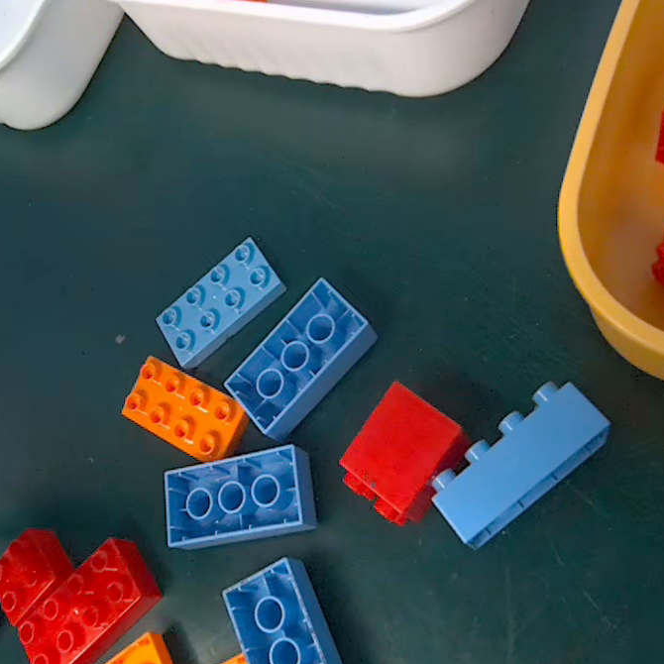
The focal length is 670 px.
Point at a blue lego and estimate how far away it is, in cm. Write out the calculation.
Position in the image: (510, 472)
Endpoints: (448, 521), (588, 402)
Size in the image = √((588 − 448)² + (521 − 402)²) = 184 px
Physical size ≈ 6.3 cm
Depth = focal length × physical size ÷ size in the image = 670 × 6.3 ÷ 184 = 22.9 cm
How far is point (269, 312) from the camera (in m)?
0.34
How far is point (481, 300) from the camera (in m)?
0.30
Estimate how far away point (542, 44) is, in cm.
31.7
